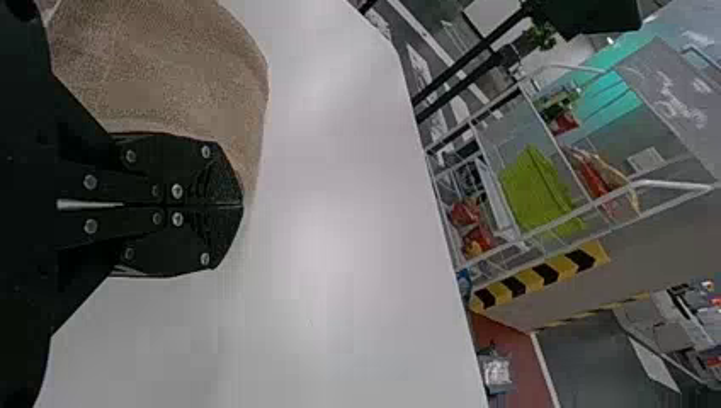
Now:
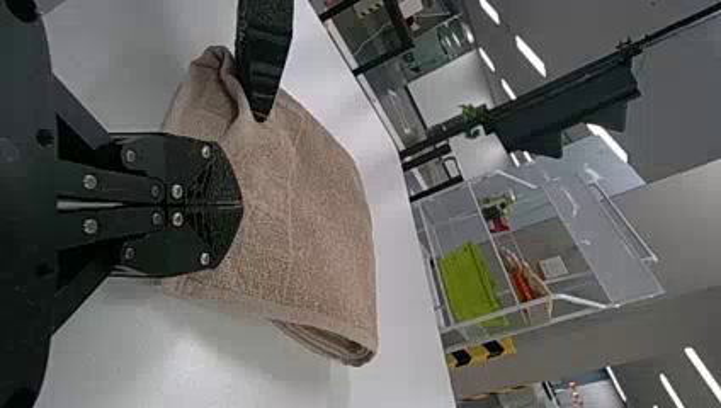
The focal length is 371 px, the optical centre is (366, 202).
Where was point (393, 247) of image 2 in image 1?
[361, 128]
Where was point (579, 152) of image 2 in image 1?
[670, 15]
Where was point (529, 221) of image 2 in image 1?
[609, 118]
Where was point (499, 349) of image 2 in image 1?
[588, 260]
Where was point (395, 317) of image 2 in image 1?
[347, 186]
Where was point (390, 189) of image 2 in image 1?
[370, 80]
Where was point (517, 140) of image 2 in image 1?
[576, 22]
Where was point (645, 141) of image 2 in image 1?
out of view
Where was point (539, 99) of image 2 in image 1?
out of view
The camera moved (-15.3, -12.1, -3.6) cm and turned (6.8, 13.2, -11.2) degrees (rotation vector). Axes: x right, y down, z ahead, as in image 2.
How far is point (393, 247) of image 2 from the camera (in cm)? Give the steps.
Same point in image 1: (361, 128)
Lens distortion: small
Corrected for the turn = (361, 128) rotated by (-6.8, -13.2, 11.2) degrees = (286, 164)
Shift in x = 286 - 393 = -107 px
Pixels from centre = 286 - 366 = -80 px
Depth = (focal length · move right - pixels from centre · move ahead) / shift = (371 · (-15.3) - (-80) · (-3.6)) / (-107) = (-5676.3 - 288) / (-107) = -5964.3 / (-107) = 55.7 cm
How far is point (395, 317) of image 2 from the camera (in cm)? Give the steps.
Same point in image 1: (347, 186)
Lens distortion: small
Corrected for the turn = (347, 186) rotated by (-6.8, -13.2, 11.2) degrees = (258, 218)
Shift in x = 258 - 395 = -137 px
Pixels from centre = 258 - 366 = -108 px
Depth = (focal length · move right - pixels from centre · move ahead) / shift = (371 · (-15.3) - (-108) · (-3.6)) / (-137) = (-5676.3 - 388.8) / (-137) = -6065.1 / (-137) = 44.3 cm
